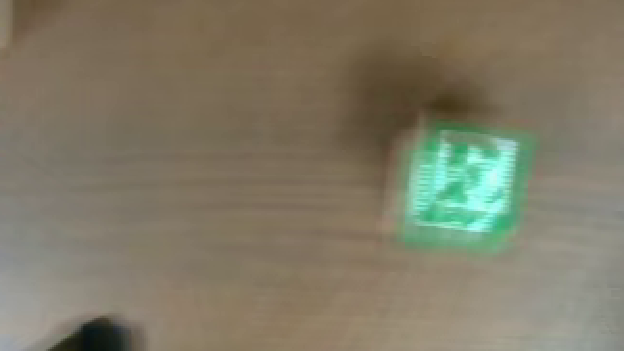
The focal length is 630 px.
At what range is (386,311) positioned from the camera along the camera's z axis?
0.713ft

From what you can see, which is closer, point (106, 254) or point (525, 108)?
point (525, 108)

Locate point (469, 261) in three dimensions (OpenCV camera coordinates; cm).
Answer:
(5.4, 2.9, 21.1)

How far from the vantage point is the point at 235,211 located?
214 millimetres

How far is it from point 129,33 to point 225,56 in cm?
3.2

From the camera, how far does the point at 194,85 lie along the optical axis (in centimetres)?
20.6

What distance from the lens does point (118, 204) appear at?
217 mm

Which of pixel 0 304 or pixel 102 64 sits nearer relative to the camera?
pixel 102 64

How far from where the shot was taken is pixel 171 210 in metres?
0.216

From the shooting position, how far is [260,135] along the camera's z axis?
0.208 meters

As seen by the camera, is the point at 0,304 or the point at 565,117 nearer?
the point at 565,117

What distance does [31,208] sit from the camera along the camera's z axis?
0.220 m

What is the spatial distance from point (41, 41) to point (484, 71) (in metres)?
0.144

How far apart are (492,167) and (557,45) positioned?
4.7cm

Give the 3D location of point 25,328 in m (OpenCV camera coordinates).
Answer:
(-0.098, 0.052, 0.230)

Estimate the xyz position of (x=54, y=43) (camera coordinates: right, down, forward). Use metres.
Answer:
(-0.082, -0.043, 0.207)

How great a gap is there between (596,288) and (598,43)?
84 mm

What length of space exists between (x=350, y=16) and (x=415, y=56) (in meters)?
0.025

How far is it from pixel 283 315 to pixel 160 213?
2.13 inches

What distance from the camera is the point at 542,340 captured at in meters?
0.215

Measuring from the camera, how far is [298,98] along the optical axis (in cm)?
20.4
